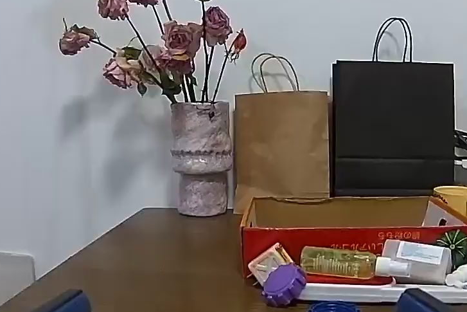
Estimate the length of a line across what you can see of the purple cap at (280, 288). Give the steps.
Actual size ≈ 5.5 cm
Endpoints: (266, 303), (300, 269)
Size in pixels = sqrt((300 - 266)^2 + (303 - 269)^2) = 48 px
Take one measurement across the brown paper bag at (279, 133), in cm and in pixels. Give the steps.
Actual size ≈ 20.7 cm
Endpoints: (234, 133), (328, 133)
Size in pixels = 328 - 234 = 94 px
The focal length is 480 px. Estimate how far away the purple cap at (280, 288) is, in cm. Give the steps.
Depth = focal length * actual size / size in pixels = 480 * 5.5 / 48 = 55.0 cm
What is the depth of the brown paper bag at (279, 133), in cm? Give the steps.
Depth = focal length * actual size / size in pixels = 480 * 20.7 / 94 = 105.7 cm
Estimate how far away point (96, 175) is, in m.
1.151
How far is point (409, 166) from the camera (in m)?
0.942
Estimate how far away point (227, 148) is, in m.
1.018
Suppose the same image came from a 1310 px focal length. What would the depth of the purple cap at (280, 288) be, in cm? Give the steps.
Depth = focal length * actual size / size in pixels = 1310 * 5.5 / 48 = 150.1 cm
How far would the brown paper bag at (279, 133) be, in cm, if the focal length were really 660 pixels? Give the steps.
Depth = focal length * actual size / size in pixels = 660 * 20.7 / 94 = 145.3 cm
